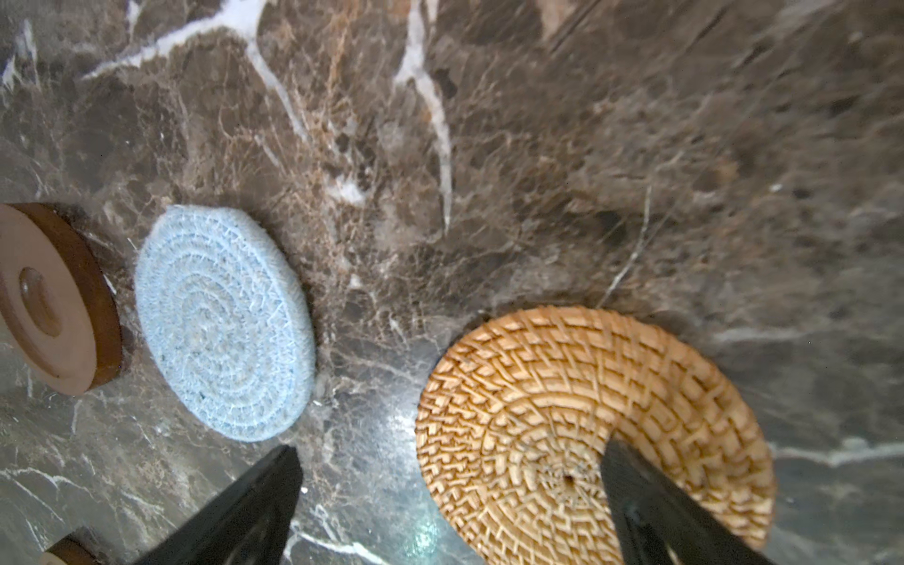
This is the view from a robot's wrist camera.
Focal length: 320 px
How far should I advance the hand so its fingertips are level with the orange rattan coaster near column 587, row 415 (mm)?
roughly 7 mm
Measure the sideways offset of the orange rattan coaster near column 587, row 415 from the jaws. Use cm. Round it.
right 4 cm
